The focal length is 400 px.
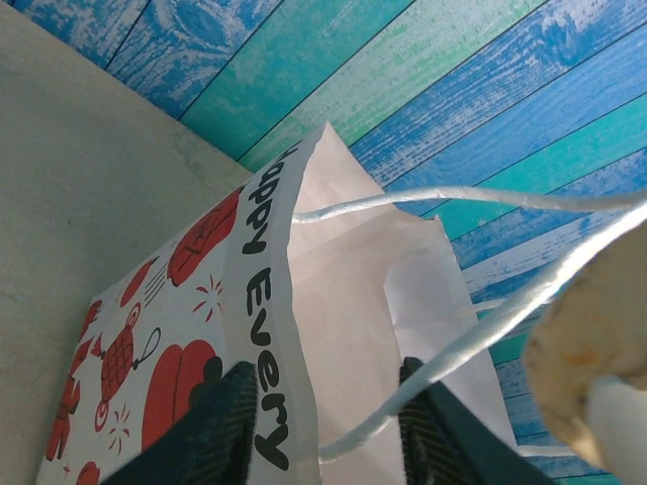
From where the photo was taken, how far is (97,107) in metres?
0.412

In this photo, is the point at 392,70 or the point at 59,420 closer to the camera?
the point at 59,420

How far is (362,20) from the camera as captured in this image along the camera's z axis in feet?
1.388

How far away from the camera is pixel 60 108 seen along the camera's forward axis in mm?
379

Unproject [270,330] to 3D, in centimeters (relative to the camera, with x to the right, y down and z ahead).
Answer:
(-1.8, 2.9, 12.9)

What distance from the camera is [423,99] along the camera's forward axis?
497 mm

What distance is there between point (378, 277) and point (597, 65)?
420 mm

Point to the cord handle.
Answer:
(435, 193)

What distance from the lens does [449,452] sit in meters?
0.073

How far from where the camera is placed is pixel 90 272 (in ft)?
1.101

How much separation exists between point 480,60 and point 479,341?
46.7 centimetres

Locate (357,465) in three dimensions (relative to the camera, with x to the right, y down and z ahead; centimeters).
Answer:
(1.9, 13.3, 23.5)

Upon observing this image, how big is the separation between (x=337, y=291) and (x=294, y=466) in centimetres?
16.7

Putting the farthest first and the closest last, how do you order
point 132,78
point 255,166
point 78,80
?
point 255,166 > point 132,78 > point 78,80

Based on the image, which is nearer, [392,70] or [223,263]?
[223,263]

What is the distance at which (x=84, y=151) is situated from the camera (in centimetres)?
37.9

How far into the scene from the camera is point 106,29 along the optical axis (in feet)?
1.388

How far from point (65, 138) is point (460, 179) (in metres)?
0.508
